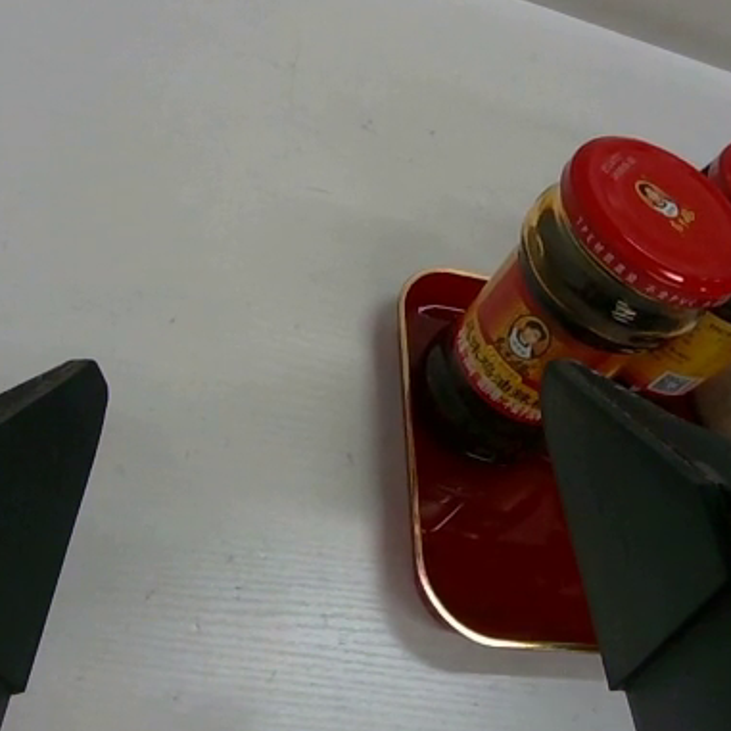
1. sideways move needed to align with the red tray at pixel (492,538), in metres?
0.064 m to the right or so.
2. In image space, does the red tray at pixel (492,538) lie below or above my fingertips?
In the photo, the red tray at pixel (492,538) is below the fingertips.
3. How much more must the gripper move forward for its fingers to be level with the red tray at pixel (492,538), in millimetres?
31 mm from the fingertips.
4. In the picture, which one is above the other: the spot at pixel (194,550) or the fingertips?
In the picture, the fingertips are above the spot at pixel (194,550).
